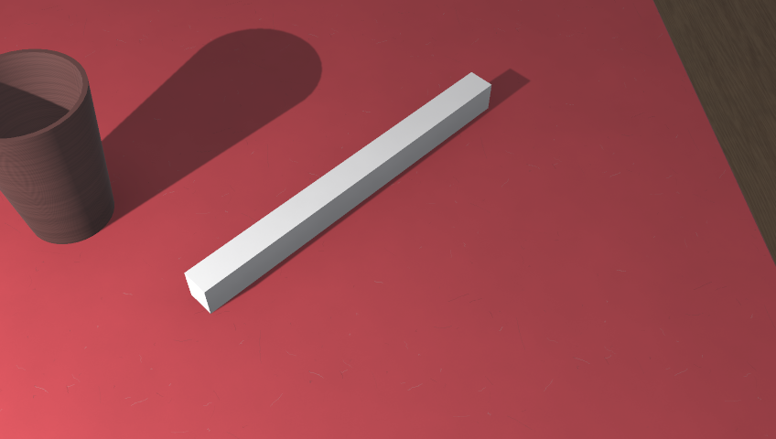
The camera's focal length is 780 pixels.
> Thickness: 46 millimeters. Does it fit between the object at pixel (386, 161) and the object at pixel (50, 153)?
yes
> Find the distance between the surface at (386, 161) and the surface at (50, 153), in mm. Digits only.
204
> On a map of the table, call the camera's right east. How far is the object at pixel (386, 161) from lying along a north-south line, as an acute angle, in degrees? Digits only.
44
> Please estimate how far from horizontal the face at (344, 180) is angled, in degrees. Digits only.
0
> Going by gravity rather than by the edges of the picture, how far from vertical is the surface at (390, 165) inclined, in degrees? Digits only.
0
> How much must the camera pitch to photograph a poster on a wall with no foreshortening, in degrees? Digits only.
51
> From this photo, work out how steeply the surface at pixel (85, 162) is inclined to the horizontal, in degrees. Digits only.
83
